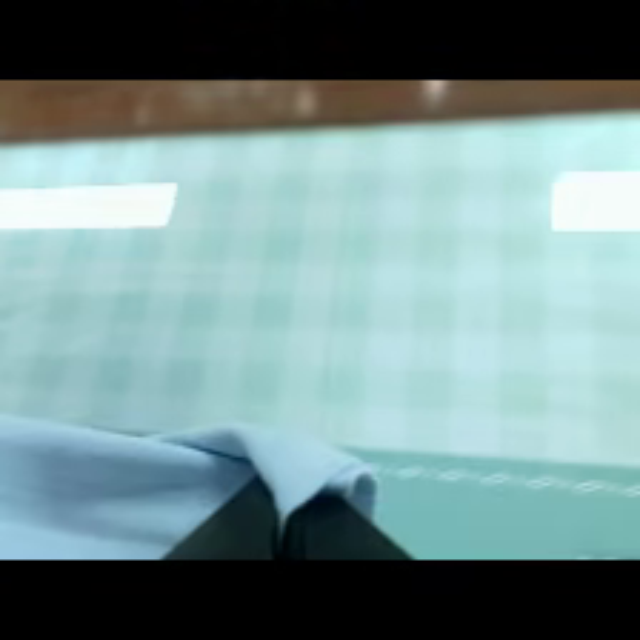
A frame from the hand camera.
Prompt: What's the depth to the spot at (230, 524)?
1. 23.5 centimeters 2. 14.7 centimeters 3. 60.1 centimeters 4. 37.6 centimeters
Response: 2

